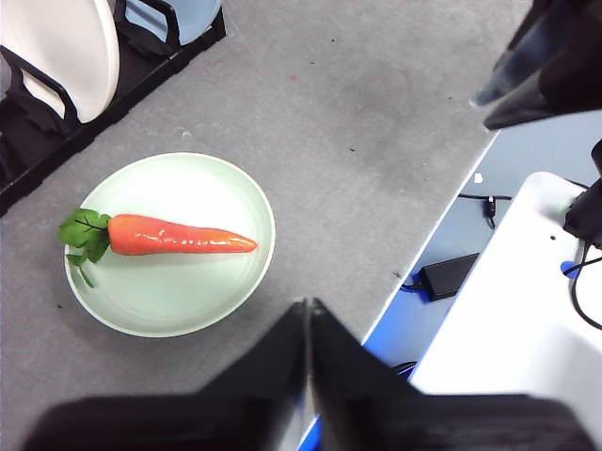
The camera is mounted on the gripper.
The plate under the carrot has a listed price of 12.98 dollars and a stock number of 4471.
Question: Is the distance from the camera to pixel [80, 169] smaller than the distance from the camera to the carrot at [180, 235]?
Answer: no

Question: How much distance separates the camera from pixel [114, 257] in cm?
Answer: Somewhere near 43.5 centimeters.

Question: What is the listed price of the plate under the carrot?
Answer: 12.98 dollars

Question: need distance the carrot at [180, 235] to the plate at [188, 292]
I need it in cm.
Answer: I get 5.9 centimeters.

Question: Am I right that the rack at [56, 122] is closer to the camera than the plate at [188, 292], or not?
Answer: no

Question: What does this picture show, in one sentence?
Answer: It shows a gripper's view of a grey table with a carrot on a pale plate near a dark rack of dishes.

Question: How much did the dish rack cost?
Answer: The photo can't show what the rack cost.

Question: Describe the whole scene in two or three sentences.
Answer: A carrot with green leaves lies on a pale green plate on a grey tabletop. A dark rack holding dishes stands at the upper left, and a white surface with a black cable is on the right. Blurry dark gripper parts show at the bottom and upper right edges.

